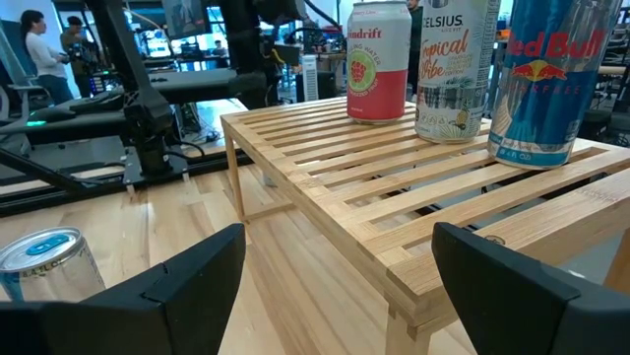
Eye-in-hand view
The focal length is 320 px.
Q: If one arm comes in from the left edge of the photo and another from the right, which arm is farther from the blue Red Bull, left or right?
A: Left.
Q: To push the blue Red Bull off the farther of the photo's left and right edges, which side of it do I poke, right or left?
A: Right.
